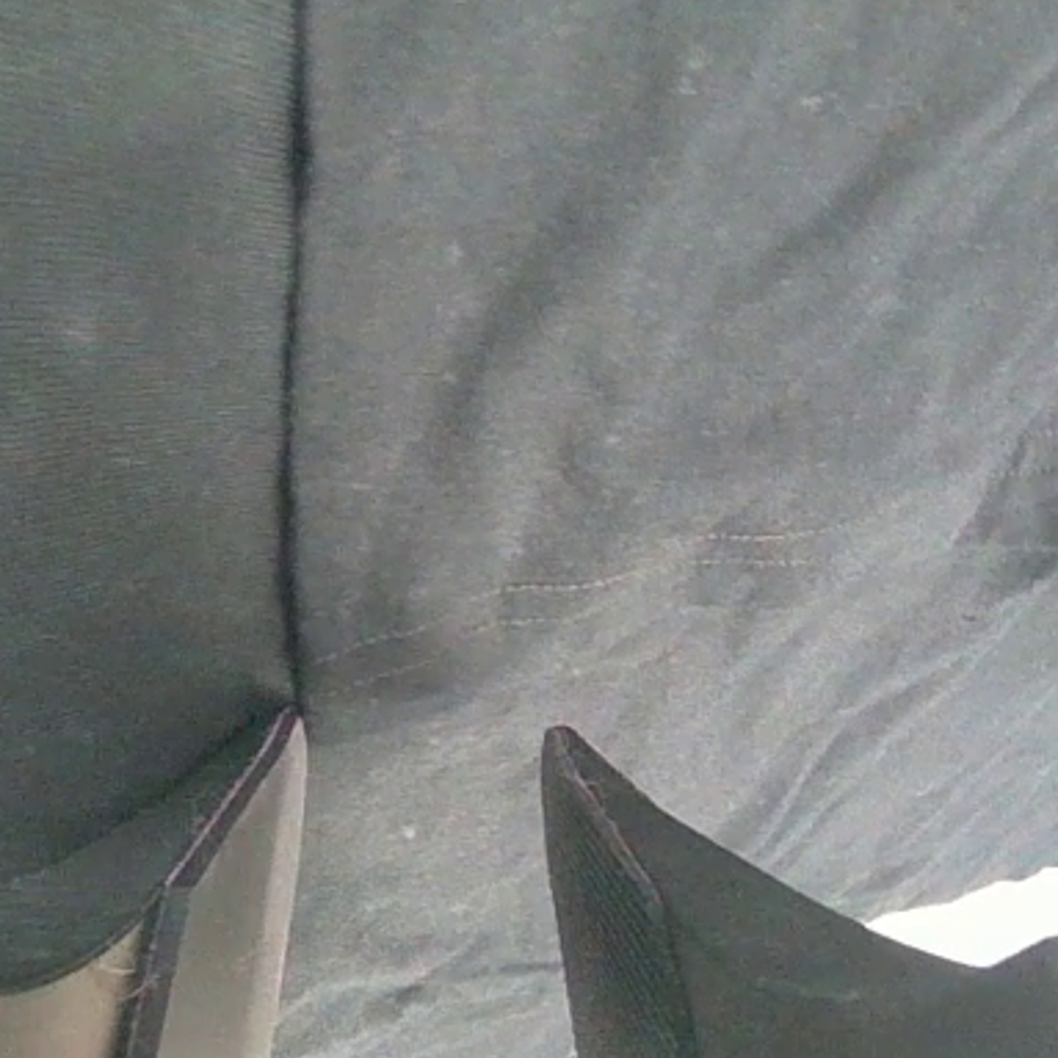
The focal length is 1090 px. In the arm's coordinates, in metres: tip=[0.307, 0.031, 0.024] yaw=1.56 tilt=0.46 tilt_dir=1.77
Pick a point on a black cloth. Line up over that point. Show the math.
Black cloth: pixel (791, 319)
Where the gripper would land: (390, 705)
Offset right in the image ≈ 0.056 m
Offset up in the image ≈ 0.048 m
Image right, in the arm's axes = (cos(yaw), sin(yaw)) = (cos(1.56), sin(1.56)) = (0.011, 1.000)
Image up, in the arm's axes = (-sin(yaw), cos(yaw)) = (-1.000, 0.011)
Move = offset right × image right + offset up × image up = 0.056 × (0.011, 1.000) + 0.048 × (-1.000, 0.011) = (-0.047, 0.057) m
Goal = tip + move = (0.307, 0.031) + (-0.047, 0.057) = (0.260, 0.088) m
Length of the move = √((-0.047)² + 0.057²) = 0.074 m
Already lined up (within 0.02 m)? 0.074 ≥ 0.02, so no
